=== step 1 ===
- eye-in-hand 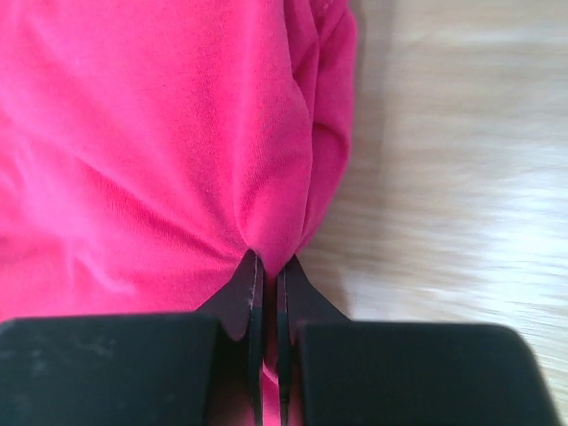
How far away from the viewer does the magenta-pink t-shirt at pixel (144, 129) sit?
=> roughly 147 millimetres
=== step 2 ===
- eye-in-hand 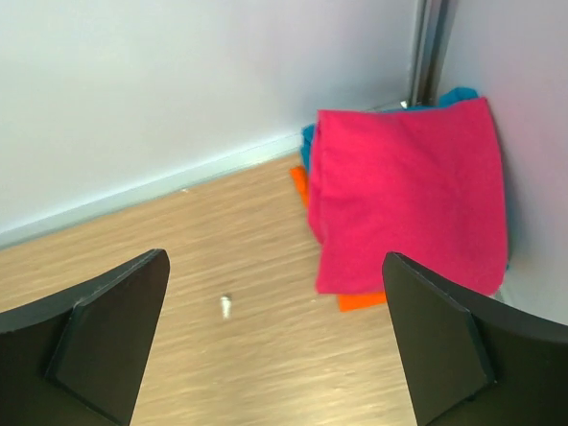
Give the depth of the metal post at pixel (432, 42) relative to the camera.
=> roughly 438 millimetres
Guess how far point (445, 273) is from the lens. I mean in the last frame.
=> roughly 377 millimetres
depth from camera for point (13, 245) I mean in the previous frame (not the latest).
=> roughly 189 millimetres
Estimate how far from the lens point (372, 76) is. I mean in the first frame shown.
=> roughly 128 millimetres
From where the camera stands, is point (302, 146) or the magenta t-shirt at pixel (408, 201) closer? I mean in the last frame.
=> the magenta t-shirt at pixel (408, 201)
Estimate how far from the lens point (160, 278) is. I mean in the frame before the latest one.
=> roughly 159 millimetres
